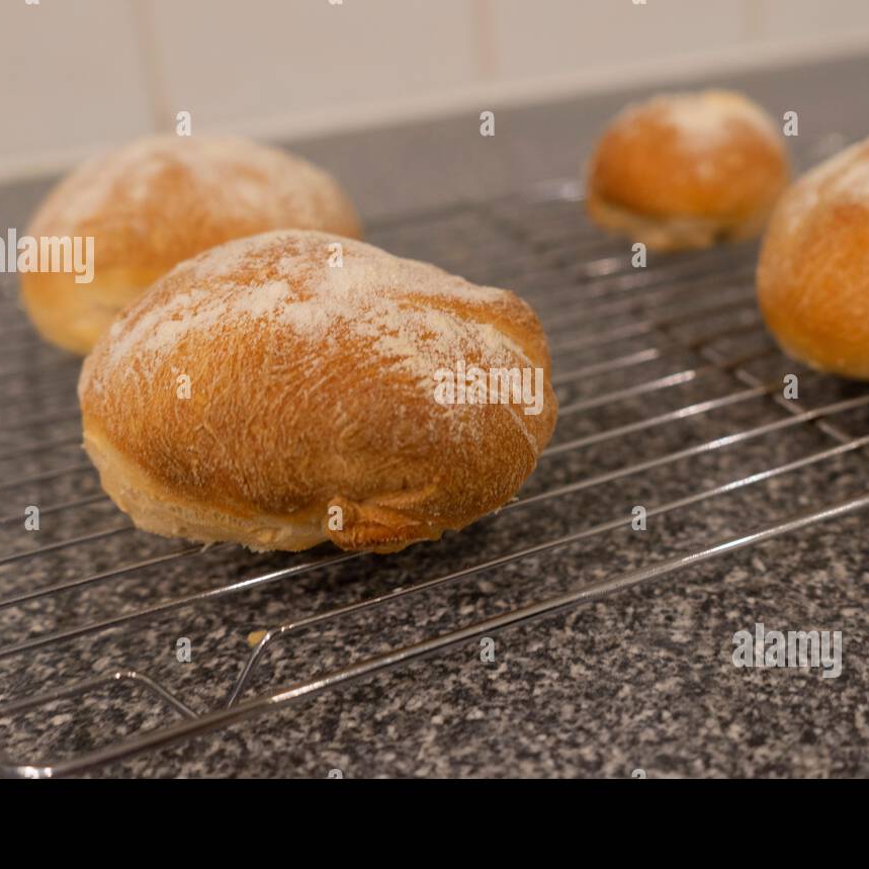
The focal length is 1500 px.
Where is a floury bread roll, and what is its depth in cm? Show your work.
Location: (316, 396)
Edges: (82, 404), (552, 392)
Span in the image = sqrt((552 - 82)^2 + (404 - 392)^2) = 470 px
Real span ≈ 11.0 cm
Depth = focal length * real span / span in the image = 1500 * 11.0 / 470 = 35.1 cm
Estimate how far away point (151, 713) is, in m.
0.333
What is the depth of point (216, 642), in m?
0.353
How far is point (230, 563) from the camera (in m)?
0.381
